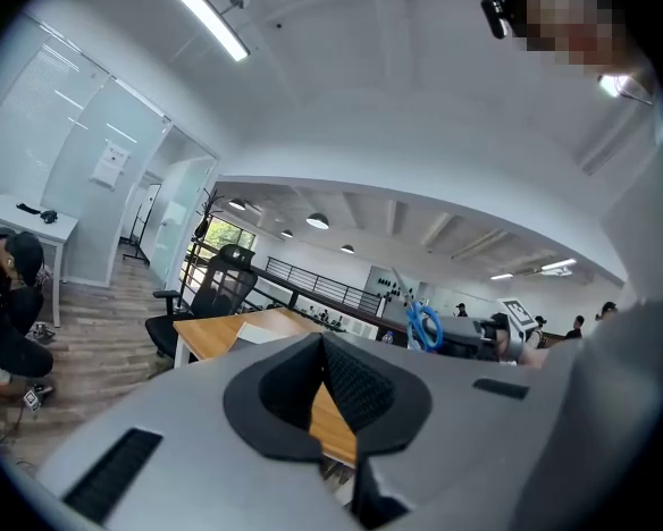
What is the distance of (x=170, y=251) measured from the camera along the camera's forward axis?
219.6 centimetres

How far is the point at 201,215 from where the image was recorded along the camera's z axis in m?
2.109

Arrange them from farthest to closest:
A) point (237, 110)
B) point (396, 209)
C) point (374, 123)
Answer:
1. point (396, 209)
2. point (237, 110)
3. point (374, 123)

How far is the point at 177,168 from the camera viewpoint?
87.39 inches

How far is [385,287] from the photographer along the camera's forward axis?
7.155m

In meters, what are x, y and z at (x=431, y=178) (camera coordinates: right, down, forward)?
(1.039, -0.870, 1.493)

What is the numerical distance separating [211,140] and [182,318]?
272.9cm

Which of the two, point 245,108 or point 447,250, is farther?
point 447,250

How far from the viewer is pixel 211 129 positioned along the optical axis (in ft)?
6.228

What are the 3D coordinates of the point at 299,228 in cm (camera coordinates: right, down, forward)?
(-158.4, -181.0, 814.1)

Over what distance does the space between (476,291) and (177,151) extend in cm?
992.8

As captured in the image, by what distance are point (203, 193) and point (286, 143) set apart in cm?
157.8

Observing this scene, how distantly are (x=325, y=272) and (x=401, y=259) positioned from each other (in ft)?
11.148

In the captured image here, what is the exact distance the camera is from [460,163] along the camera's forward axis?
4.689ft

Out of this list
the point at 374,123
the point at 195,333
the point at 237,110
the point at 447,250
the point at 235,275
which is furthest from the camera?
the point at 447,250

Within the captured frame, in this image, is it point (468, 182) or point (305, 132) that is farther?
point (305, 132)

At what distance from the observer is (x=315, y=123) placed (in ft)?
6.723

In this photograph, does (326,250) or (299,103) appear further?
(326,250)

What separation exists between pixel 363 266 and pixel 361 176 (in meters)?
5.938

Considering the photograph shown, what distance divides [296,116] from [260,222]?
5056mm

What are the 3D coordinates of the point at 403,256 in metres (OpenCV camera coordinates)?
(3.030, -0.334, 6.922)

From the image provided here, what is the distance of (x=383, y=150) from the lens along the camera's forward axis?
1.691m

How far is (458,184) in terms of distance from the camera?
1.411m
